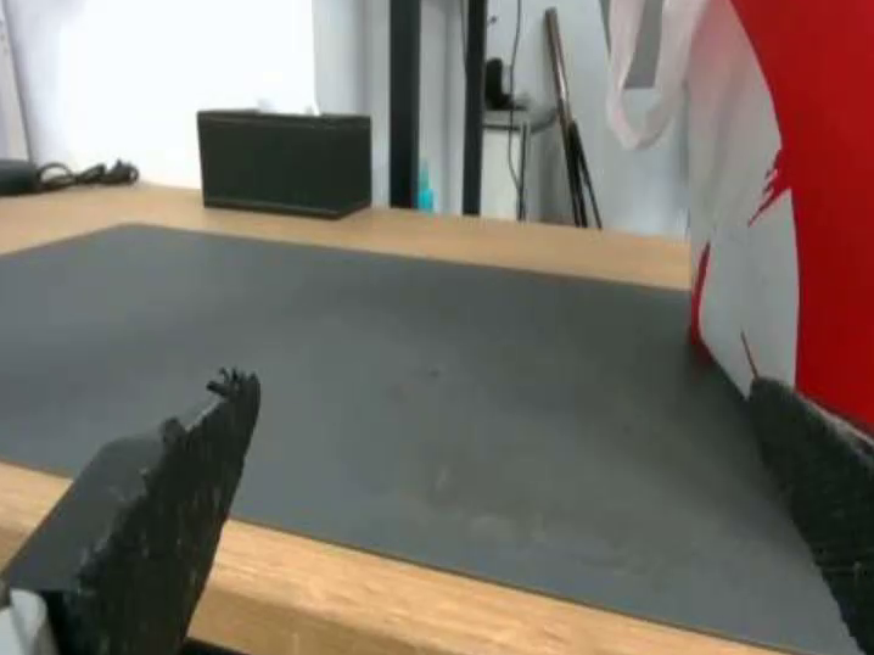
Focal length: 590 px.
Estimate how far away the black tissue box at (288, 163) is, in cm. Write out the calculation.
Physical span ≈ 22.8 cm
Edges: (201, 159), (370, 168)
Apparent span = √((370 - 201)² + (168 - 159)²) = 169 px
Distance from the camera = focal length · physical span / apparent span = 590 · 22.8 / 169 = 79.6 cm
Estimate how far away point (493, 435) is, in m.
0.336
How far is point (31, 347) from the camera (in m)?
0.407
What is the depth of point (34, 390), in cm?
35.6
